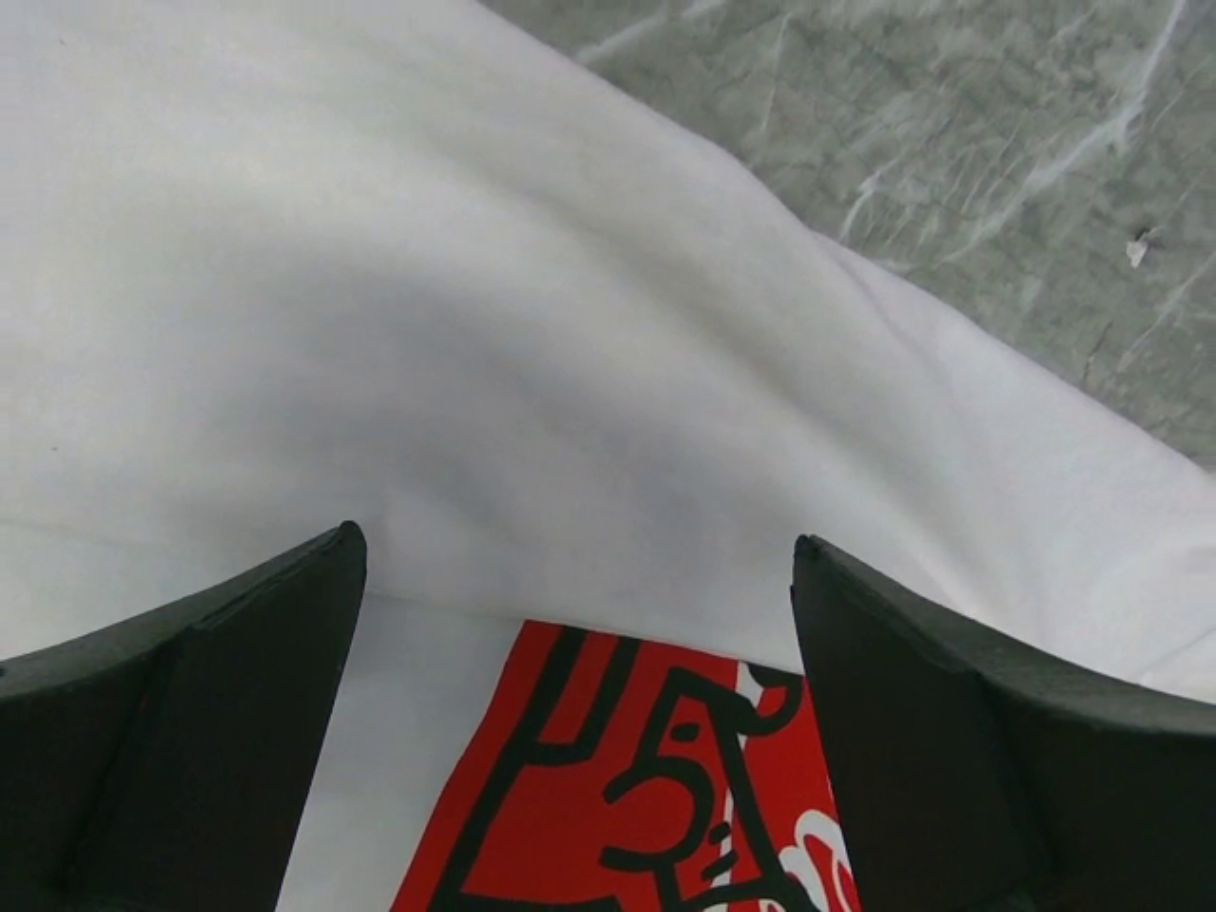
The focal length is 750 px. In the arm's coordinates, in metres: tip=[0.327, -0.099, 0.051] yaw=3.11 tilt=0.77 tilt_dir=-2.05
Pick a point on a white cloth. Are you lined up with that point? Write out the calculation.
White cloth: at (348, 261)
Going straight down, the gripper lands at: (521, 502)
Gap right in the picture ≈ -0.038 m
Gap up in the picture ≈ 0.057 m
Picture right, in the arm's axes = (cos(yaw), sin(yaw)) = (cos(3.11), sin(3.11)) = (-1.000, 0.032)
Picture up, in the arm's axes = (-sin(yaw), cos(yaw)) = (-0.032, -1.000)
Move = gap right × picture right + gap up × picture up = -0.038 × (-1.000, 0.032) + 0.057 × (-0.032, -1.000) = (0.036, -0.058) m
Goal = tip + move = (0.327, -0.099) + (0.036, -0.058) = (0.363, -0.157) m
Length of the move = √(0.036² + (-0.058)²) = 0.068 m
Lined up (within 0.02 m)? 0.068 ≥ 0.02, so no
